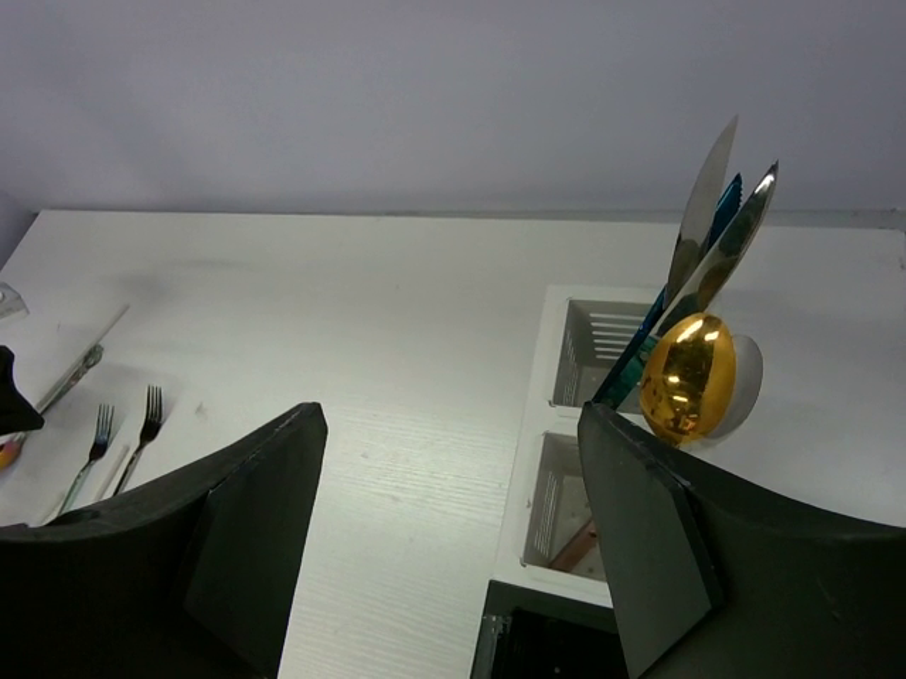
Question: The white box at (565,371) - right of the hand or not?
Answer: Yes.

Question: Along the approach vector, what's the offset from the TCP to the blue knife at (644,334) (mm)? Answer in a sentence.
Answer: Along the tool axis, the blue knife at (644,334) sits beyond the tool tip by 152 mm.

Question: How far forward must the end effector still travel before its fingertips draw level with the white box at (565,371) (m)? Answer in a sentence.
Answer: Ignoring sideways offset, the white box at (565,371) is ahead of the fingertips along the gripper's pointing direction by 0.139 m.

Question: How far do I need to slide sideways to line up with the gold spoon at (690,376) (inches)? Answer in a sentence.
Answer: The left-right offset of the gold spoon at (690,376) with respect to the end effector is 4.8 in right.

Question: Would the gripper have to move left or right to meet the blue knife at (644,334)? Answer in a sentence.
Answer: With respect to the fingers, the blue knife at (644,334) is located on the right.

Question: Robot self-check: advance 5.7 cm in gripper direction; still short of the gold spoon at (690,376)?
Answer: Yes.

